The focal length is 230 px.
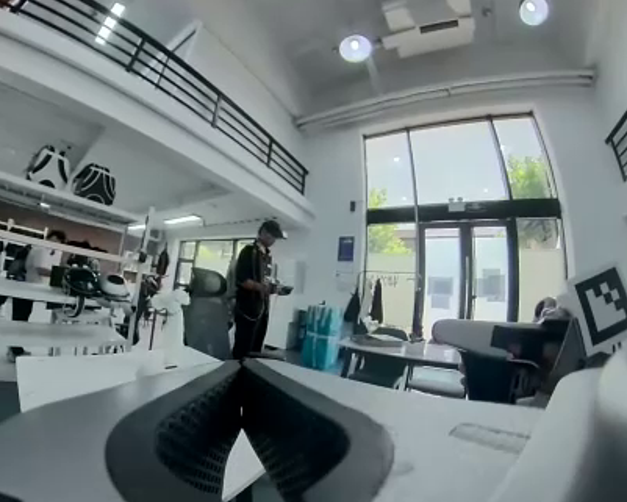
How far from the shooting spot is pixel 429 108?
4.120 meters

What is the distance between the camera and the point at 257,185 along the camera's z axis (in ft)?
10.540

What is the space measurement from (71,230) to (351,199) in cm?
688.4

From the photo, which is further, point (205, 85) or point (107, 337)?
point (205, 85)

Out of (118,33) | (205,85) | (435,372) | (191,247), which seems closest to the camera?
(118,33)

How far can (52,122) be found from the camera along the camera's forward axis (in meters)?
1.388

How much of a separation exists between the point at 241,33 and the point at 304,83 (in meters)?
1.968

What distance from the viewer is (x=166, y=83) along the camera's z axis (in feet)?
6.831

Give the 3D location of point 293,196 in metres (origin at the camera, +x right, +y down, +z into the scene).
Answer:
(-0.323, -0.930, 3.983)

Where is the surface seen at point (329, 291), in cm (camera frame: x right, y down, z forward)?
(29.2, 73.1, 435.7)

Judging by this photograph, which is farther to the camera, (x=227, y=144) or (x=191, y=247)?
(x=191, y=247)

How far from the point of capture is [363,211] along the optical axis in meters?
4.420

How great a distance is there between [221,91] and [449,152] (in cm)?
412.0

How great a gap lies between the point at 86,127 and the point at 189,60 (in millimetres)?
1712

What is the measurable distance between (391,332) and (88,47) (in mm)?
4036

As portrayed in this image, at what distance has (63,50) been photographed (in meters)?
0.773

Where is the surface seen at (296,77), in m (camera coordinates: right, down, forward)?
(-0.171, -3.817, 4.555)

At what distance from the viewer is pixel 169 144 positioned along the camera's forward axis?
1899mm

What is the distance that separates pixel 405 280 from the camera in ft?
13.476

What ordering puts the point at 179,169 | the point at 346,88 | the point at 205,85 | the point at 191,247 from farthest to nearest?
the point at 191,247 > the point at 346,88 > the point at 179,169 > the point at 205,85

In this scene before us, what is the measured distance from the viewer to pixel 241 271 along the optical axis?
199.6 centimetres

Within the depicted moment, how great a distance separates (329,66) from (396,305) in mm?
4856

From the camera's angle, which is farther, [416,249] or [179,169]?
[416,249]
